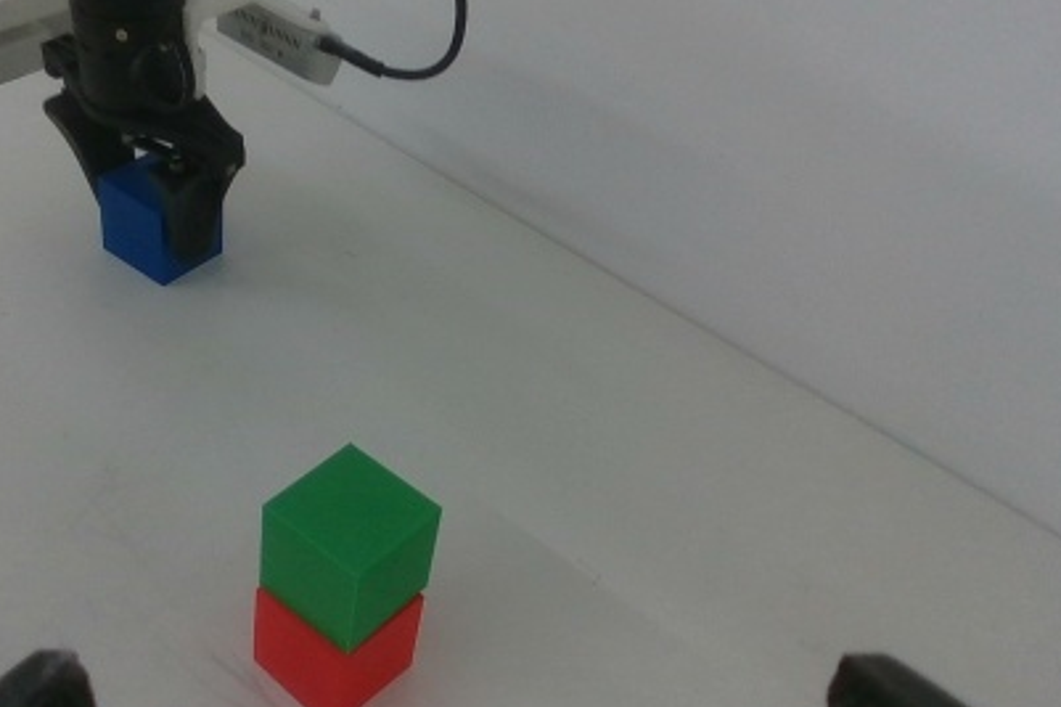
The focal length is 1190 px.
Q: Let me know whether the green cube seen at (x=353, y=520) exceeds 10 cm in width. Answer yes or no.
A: no
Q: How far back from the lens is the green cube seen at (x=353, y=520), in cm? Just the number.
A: 45.9
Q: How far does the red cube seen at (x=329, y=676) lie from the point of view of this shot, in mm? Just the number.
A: 496
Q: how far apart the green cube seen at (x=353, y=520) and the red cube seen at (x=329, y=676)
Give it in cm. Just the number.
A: 7.8
